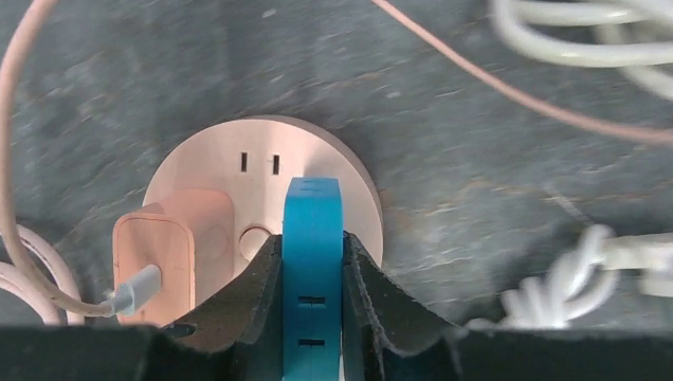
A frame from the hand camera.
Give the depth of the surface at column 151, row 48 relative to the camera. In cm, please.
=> Approximately 20.0 centimeters.
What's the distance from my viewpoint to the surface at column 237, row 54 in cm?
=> 19.8 centimeters from the camera.
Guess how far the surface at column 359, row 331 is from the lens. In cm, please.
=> Estimated at 7.5 centimeters.
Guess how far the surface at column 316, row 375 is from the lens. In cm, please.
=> Close to 12.5 centimeters.
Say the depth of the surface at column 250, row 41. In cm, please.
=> It's 19.7 centimeters away.
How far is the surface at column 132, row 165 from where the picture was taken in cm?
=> Roughly 21.1 centimeters from the viewpoint.
